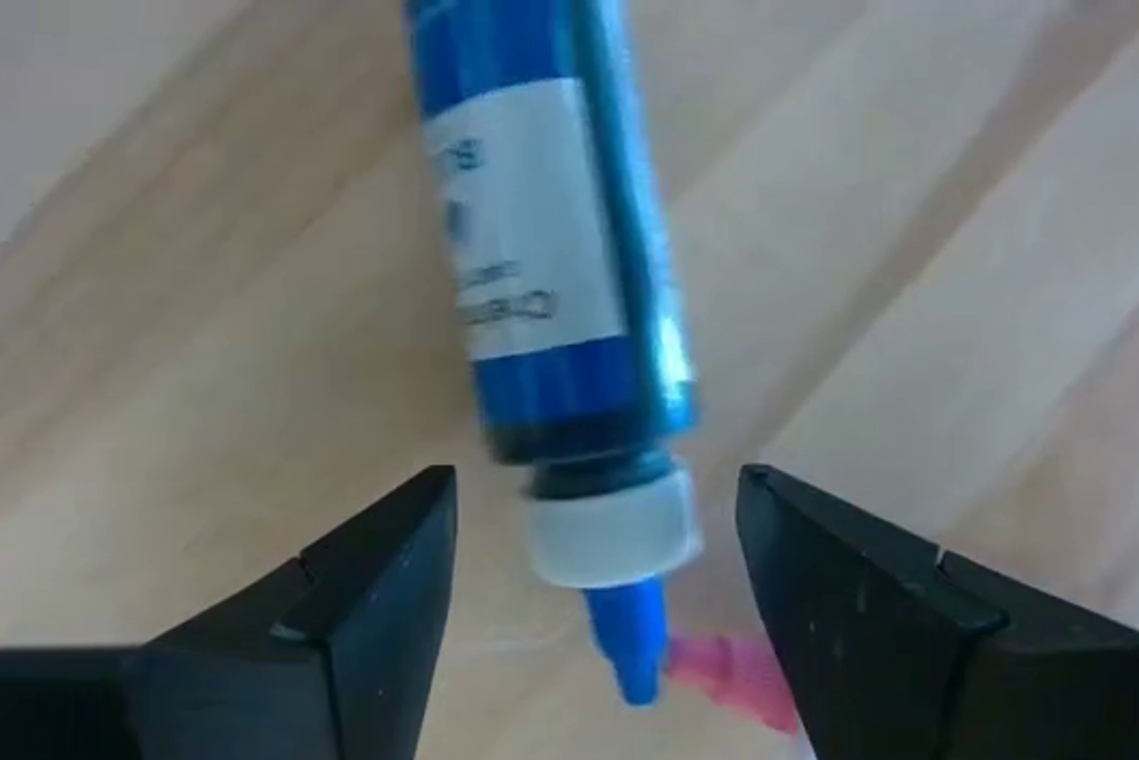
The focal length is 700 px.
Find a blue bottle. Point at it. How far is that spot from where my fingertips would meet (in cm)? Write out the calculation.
Where the fingertips would meet: at (617, 508), depth ~ 10.9 cm
Blue bottle: at (547, 257), depth ~ 9.8 cm
Forward = object depth - fingertip depth = 9.8 - 10.9 = -1.1 cm
Right of the fingertips ~ -1.1 cm
Down from the fingertips ~ -3.7 cm
Straight-line distance = sqrt(forward**2 + right**2 + down**2) = sqrt((-1.1)**2 + (-1.1)**2 + (-3.7)**2) = 4.0 cm
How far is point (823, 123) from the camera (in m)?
0.142
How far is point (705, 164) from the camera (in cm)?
13.7
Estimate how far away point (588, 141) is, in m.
0.097
